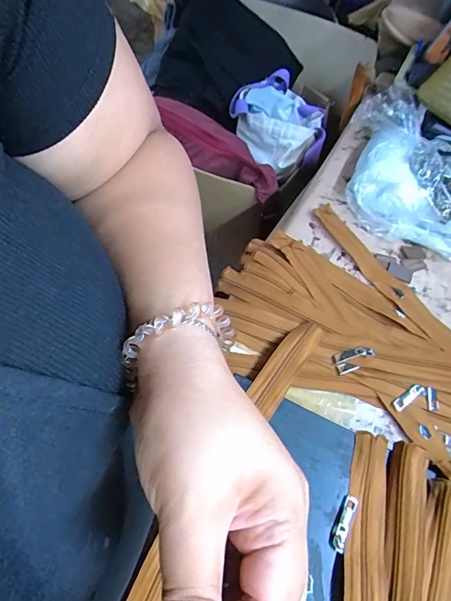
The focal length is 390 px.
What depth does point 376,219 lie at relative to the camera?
50.8 cm

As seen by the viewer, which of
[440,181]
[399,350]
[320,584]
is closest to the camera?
[320,584]

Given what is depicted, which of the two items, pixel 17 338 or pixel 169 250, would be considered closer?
pixel 17 338

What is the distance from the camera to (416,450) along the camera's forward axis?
0.335 m

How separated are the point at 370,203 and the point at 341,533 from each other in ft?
1.262

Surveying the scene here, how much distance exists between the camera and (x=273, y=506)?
156 mm

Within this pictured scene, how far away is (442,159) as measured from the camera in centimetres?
49.6

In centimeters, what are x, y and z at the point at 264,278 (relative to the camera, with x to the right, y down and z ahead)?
(4.3, -2.4, 44.0)

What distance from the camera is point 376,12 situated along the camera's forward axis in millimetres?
730

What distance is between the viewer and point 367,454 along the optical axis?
34.2 cm

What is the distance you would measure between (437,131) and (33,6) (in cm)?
55.6

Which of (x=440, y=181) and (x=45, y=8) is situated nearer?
(x=45, y=8)

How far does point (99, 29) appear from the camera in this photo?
19.7 cm

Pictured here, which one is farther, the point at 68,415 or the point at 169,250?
the point at 169,250

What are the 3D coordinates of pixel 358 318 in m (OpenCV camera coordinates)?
(0.147, 0.019, 0.434)

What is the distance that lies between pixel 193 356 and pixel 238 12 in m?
0.843

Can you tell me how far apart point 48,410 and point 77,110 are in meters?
0.144

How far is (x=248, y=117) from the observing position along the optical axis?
69.1 centimetres

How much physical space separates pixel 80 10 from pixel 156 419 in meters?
0.187

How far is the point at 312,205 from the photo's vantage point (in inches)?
20.62

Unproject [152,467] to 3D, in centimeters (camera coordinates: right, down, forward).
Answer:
(-2.9, 6.7, 15.8)

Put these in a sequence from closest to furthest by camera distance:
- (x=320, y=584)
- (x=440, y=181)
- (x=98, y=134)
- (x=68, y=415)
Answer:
(x=68, y=415) → (x=98, y=134) → (x=320, y=584) → (x=440, y=181)

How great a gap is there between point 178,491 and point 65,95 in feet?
0.606
